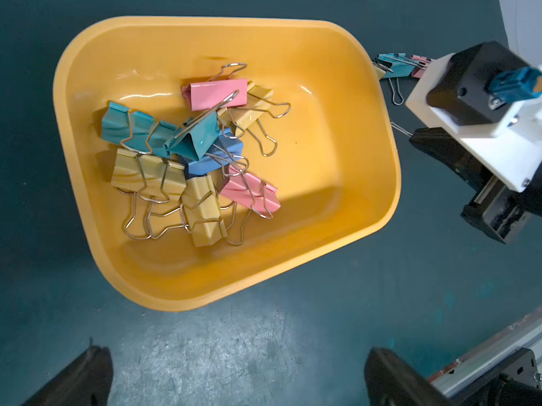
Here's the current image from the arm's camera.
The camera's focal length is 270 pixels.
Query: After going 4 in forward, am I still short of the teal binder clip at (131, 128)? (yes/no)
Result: Yes.
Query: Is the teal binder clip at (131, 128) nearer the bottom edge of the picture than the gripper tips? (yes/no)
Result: No.
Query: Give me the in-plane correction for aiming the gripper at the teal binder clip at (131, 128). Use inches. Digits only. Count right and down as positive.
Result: -3, -2
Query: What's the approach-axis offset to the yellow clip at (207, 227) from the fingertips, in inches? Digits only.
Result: 5
